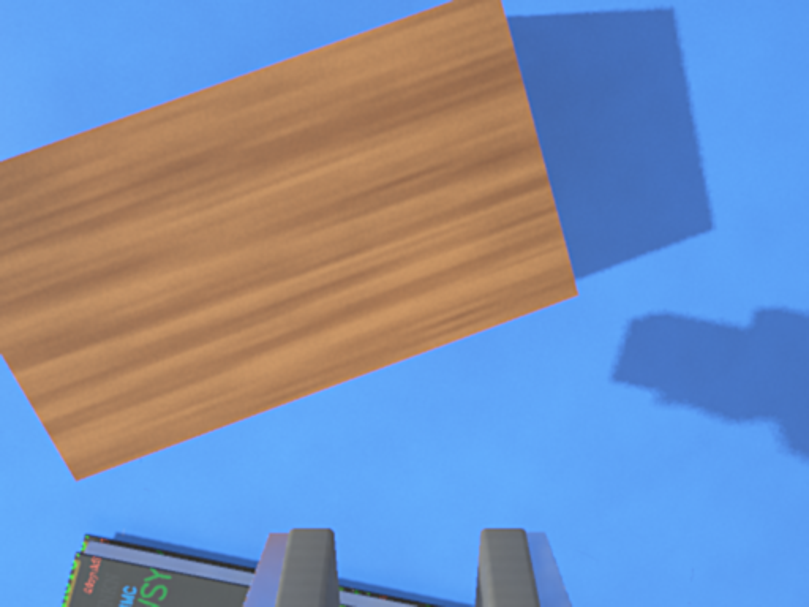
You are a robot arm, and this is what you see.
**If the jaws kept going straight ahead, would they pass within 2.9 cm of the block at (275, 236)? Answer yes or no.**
No.

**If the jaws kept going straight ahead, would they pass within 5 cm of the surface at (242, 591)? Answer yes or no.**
No.

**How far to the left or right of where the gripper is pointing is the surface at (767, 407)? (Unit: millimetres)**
123 mm right.

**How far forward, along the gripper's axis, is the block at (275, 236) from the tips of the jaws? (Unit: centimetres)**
4.4 cm.

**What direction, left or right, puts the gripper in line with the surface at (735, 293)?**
Right.

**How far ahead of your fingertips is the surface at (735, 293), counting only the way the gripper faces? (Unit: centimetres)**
11.3 cm.

